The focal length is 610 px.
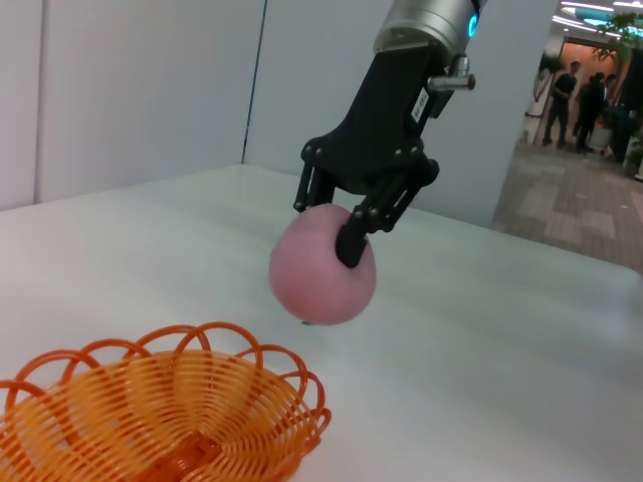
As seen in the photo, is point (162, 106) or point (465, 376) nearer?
point (465, 376)

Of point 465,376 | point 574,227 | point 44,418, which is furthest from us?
point 574,227

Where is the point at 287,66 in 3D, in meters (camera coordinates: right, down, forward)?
(-0.036, -0.238, 0.826)

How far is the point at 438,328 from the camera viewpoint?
0.471 meters

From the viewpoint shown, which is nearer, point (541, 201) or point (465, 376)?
point (465, 376)

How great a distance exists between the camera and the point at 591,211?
2808 mm

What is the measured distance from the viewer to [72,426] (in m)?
0.266

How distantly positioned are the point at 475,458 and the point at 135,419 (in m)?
0.176

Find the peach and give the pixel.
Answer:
(316,272)

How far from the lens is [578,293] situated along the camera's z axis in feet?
1.992

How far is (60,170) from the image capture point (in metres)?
0.586

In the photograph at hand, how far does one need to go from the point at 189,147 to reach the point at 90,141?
0.535 feet

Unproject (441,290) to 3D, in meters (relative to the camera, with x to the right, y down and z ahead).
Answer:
(0.114, 0.042, 0.549)

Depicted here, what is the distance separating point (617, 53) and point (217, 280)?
3.480 m

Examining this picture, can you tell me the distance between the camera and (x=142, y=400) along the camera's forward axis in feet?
0.955

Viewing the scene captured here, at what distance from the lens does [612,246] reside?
7.712 ft

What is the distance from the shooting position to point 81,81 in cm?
57.6

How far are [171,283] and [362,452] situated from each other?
0.703ft
